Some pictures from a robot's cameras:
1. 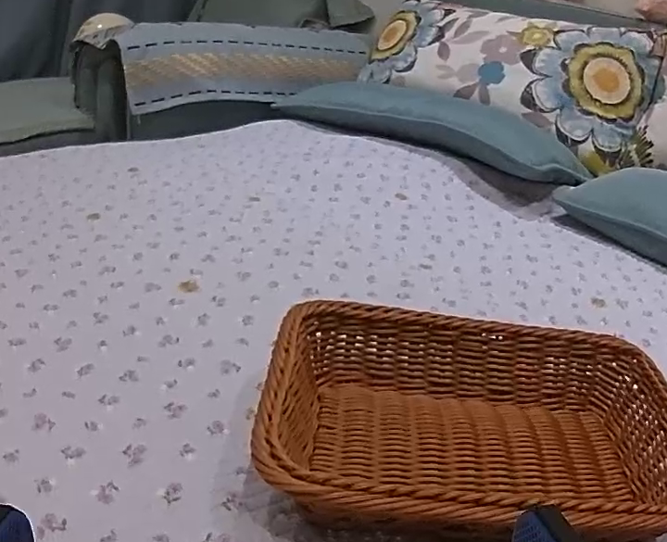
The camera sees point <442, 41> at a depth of 1.24 meters.
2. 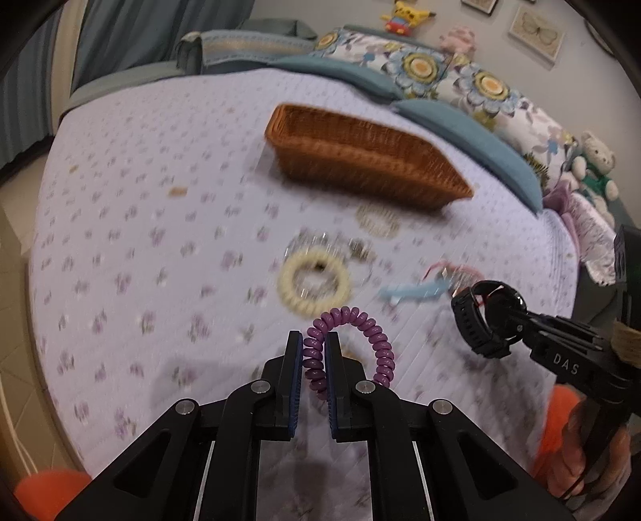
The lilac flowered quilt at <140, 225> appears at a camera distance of 0.18 meters.
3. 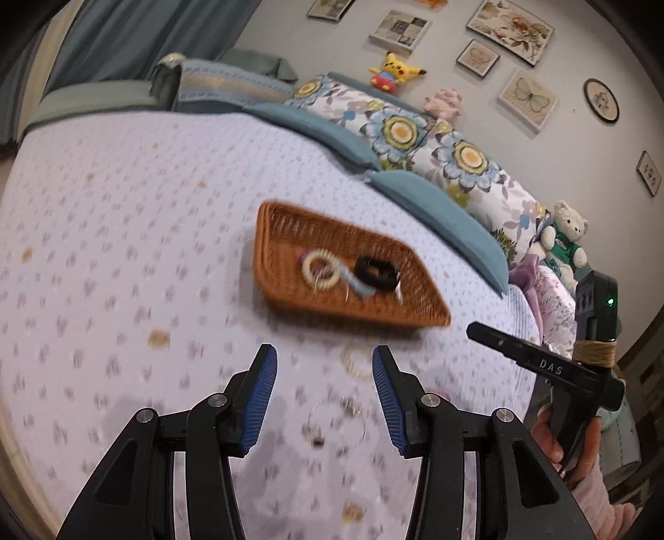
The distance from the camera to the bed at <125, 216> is 0.26 meters.
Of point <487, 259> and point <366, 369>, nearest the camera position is point <366, 369>.
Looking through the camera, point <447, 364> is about 0.36 meters away.
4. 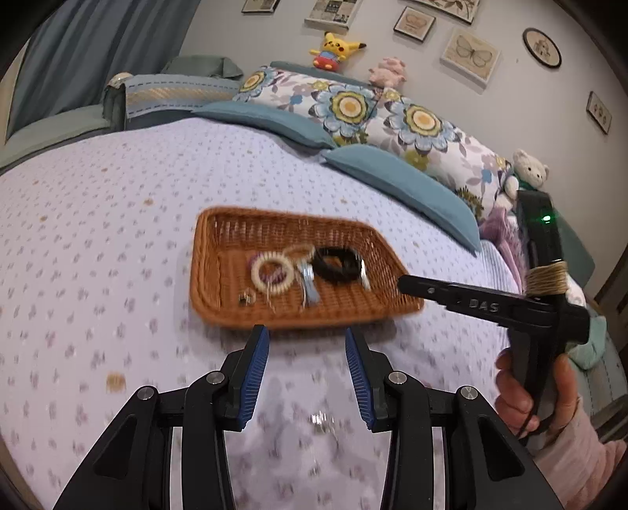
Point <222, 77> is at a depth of 1.21 meters.
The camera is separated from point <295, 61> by 1.08 meters.
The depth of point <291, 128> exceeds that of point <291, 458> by 0.57 meters.
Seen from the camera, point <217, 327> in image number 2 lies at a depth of 0.15 meters.
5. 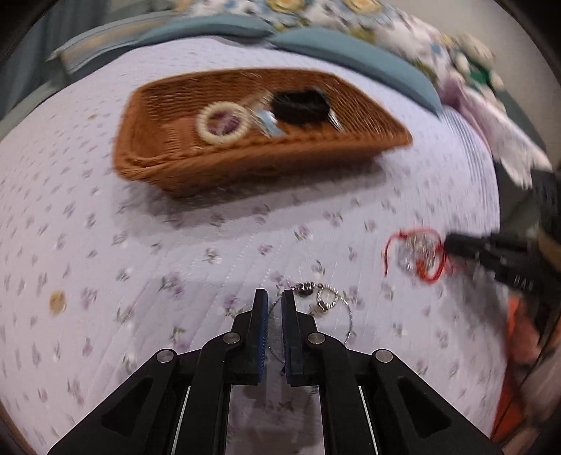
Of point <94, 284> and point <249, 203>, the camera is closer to point <94, 284>.
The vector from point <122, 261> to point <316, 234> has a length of 0.15 meters.
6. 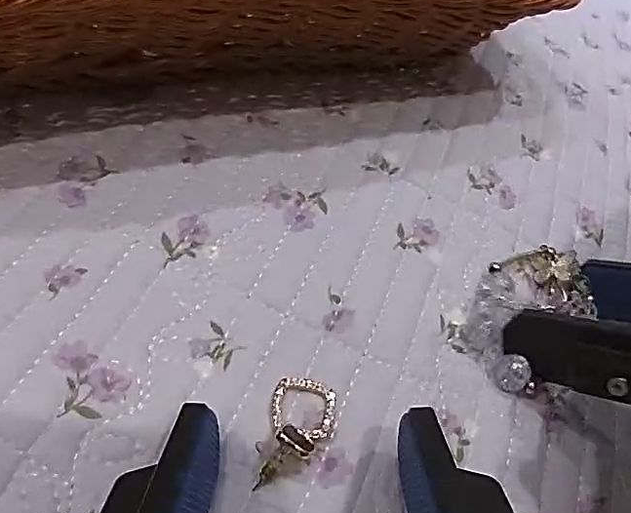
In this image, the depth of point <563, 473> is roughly 0.14 meters.
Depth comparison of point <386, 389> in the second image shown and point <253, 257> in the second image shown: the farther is point <253, 257> in the second image shown.
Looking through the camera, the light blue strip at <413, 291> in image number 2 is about 0.22 meters away.
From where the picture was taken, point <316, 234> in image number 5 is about 0.17 meters away.
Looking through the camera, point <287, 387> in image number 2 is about 0.08 meters away.
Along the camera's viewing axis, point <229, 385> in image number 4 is 0.07 meters out.
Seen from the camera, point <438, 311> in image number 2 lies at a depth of 0.21 meters.
